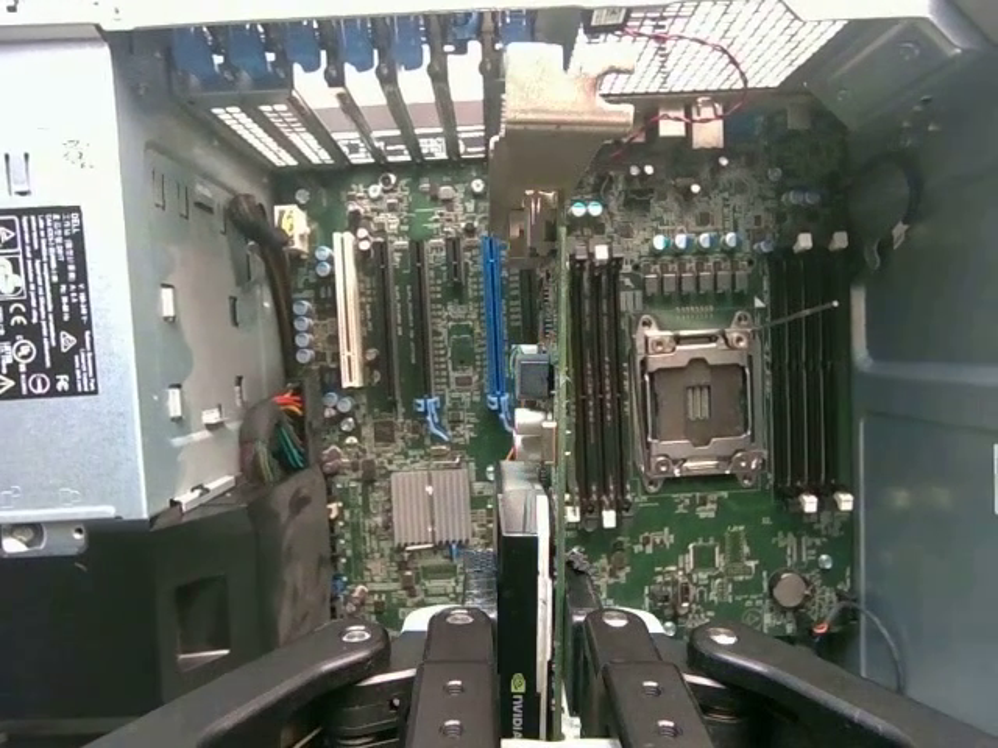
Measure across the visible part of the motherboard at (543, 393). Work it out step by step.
Actual size ≈ 30.3 cm
Opposite edges: (325, 414), (847, 364)
Size in pixels = √((847 - 325)² + (414 - 364)²) = 524 px
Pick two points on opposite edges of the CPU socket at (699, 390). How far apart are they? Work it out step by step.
Actual size ≈ 8.4 cm
Opposite edges: (697, 330), (702, 475)
Size in pixels = √((702 - 697)² + (475 - 330)²) = 145 px
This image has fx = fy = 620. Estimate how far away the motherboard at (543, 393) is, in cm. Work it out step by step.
Distance from the camera = focal length × actual size / size in pixels = 620 × 30.3 / 524 = 35.9 cm
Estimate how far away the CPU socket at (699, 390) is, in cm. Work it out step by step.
Distance from the camera = focal length × actual size / size in pixels = 620 × 8.4 / 145 = 35.9 cm
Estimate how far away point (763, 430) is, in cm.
35.8
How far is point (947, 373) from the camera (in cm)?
28.4
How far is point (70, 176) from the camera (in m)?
0.206
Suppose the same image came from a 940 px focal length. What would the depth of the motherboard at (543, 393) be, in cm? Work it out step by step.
Distance from the camera = focal length × actual size / size in pixels = 940 × 30.3 / 524 = 54.4 cm
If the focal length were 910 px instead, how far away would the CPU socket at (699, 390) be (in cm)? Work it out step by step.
Distance from the camera = focal length × actual size / size in pixels = 910 × 8.4 / 145 = 52.7 cm
